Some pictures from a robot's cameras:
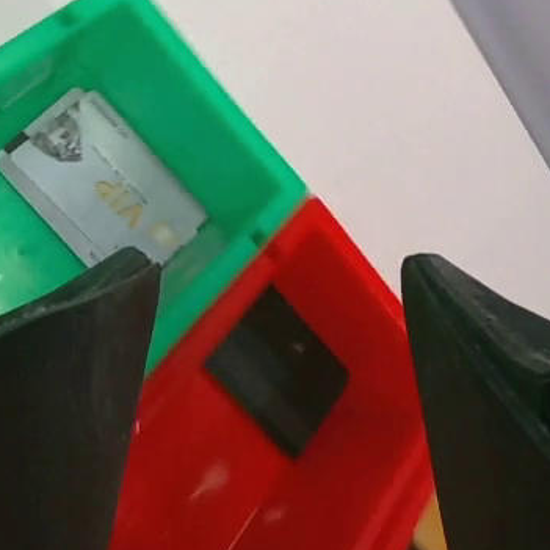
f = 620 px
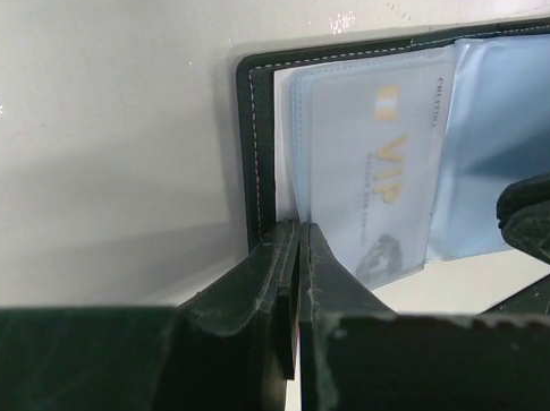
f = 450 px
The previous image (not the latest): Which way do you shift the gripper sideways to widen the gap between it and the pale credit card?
Right
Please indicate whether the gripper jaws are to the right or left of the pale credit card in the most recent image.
Left
